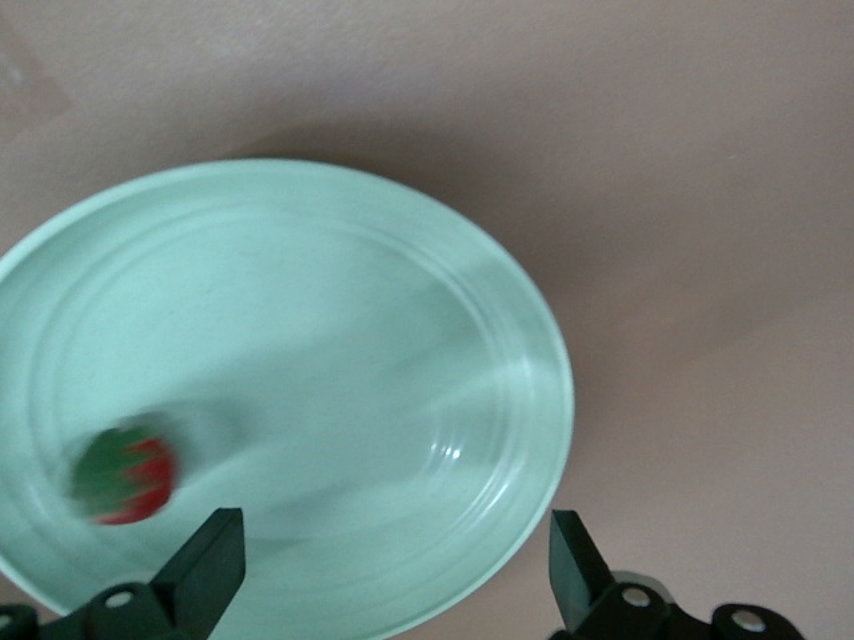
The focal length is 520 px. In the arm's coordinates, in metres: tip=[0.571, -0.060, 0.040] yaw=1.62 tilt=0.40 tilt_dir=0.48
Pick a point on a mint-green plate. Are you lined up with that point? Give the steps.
Mint-green plate: pixel (351, 363)
Where the gripper would land: (385, 442)
Error right in the picture ≈ -0.010 m
Error up in the picture ≈ 0.036 m
Picture right, in the arm's axes = (cos(yaw), sin(yaw)) = (cos(1.62), sin(1.62)) = (-0.049, 0.999)
Picture up, in the arm's axes = (-sin(yaw), cos(yaw)) = (-0.999, -0.049)
Move = error right × picture right + error up × picture up = -0.010 × (-0.049, 0.999) + 0.036 × (-0.999, -0.049) = (-0.035, -0.012) m
Target = tip + move = (0.571, -0.060) + (-0.035, -0.012) = (0.536, -0.072) m
Length of the move = √((-0.035)² + (-0.012)²) = 0.037 m
Lined up (within 0.02 m)? 0.037 ≥ 0.02, so no
